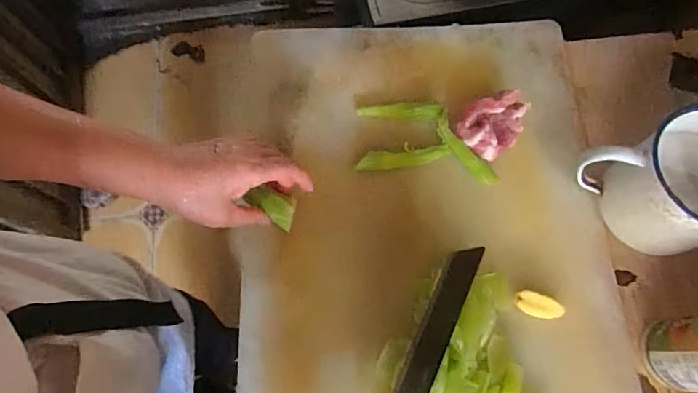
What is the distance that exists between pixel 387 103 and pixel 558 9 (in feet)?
1.002

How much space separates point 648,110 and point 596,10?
0.652 ft

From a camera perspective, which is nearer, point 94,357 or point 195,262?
point 94,357

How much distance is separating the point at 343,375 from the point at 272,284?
11.2 cm

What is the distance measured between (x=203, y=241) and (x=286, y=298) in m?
0.833

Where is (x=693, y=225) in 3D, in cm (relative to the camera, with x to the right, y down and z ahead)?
(29.2, 2.5, 38.3)

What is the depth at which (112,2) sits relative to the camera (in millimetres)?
1476

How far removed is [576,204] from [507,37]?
0.213 metres

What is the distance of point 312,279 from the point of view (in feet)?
1.524

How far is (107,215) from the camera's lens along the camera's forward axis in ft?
3.947

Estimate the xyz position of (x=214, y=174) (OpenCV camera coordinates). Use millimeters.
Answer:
(-106, -17, 355)

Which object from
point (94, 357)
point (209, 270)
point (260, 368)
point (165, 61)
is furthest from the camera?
point (165, 61)

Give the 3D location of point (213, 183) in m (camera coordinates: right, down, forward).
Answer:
(-0.107, -0.011, 0.356)

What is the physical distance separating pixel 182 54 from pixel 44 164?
1.166 metres

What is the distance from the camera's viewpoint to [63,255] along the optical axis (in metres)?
0.450

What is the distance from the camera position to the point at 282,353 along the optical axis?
0.433 metres

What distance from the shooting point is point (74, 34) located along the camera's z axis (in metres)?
1.409

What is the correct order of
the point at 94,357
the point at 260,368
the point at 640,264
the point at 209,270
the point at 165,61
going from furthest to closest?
1. the point at 165,61
2. the point at 209,270
3. the point at 640,264
4. the point at 260,368
5. the point at 94,357

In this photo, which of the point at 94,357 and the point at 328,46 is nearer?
the point at 94,357

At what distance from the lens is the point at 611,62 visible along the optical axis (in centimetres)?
53.9

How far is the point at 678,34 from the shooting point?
0.548 m

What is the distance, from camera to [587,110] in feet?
1.683

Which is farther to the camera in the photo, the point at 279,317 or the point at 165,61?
the point at 165,61
